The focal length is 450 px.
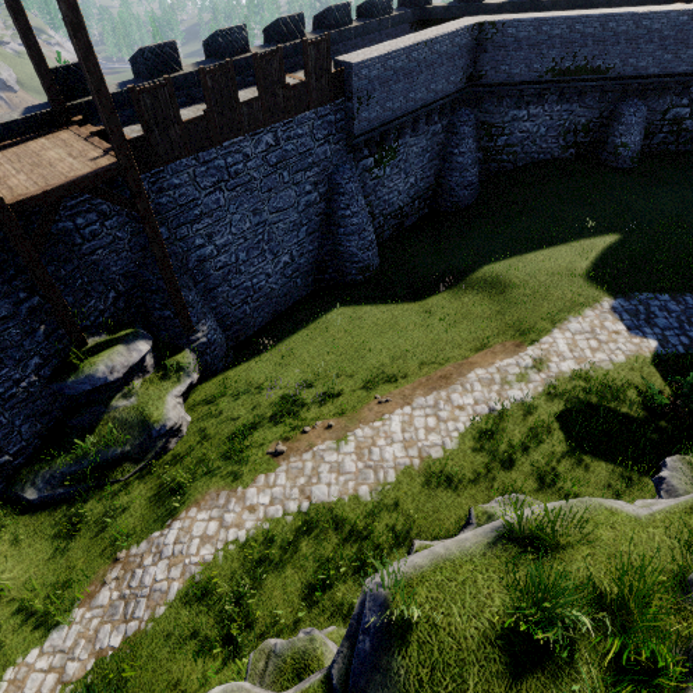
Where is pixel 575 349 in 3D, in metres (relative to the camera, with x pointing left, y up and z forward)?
(-7.16, -0.02, 14.40)

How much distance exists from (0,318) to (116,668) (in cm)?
805

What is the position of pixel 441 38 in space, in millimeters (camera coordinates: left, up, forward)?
(-3882, 12688, 17471)

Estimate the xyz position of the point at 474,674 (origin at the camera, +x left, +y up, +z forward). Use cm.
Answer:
(-136, -349, 518)

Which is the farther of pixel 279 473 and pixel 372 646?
pixel 279 473

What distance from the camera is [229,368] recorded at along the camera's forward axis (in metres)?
16.4

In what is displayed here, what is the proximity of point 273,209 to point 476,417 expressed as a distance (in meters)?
10.2

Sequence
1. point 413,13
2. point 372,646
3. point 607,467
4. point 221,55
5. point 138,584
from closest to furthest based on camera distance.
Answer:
1. point 372,646
2. point 138,584
3. point 607,467
4. point 221,55
5. point 413,13

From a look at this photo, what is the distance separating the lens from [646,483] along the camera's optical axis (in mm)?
11314

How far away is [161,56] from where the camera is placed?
14107mm

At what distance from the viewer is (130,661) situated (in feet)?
30.0

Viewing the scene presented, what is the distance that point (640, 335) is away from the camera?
1466cm

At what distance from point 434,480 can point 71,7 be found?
13022mm

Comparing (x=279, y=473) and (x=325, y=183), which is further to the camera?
(x=325, y=183)

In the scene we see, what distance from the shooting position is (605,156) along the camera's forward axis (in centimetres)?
2301

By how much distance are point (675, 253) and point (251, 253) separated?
1639cm

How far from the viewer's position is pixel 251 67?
1636cm

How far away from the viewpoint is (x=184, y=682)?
8.71 m

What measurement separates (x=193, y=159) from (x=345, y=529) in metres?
11.1

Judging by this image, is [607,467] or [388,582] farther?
[607,467]

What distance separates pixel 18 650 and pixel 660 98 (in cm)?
3140

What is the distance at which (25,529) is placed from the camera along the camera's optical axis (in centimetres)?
1144

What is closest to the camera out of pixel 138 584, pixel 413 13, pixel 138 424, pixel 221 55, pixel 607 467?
pixel 138 584
